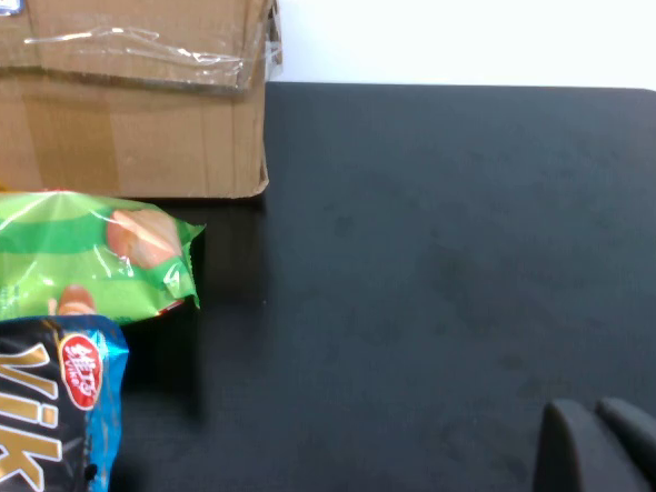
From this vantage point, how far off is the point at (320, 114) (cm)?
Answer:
56.5 cm.
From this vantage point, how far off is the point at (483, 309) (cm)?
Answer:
40.2 cm.
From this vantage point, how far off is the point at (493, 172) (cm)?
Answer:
52.1 cm.
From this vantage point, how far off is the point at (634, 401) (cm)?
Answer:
36.0 cm.
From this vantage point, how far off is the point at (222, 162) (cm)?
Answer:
45.1 cm.
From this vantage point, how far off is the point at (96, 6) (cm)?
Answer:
37.5 cm.
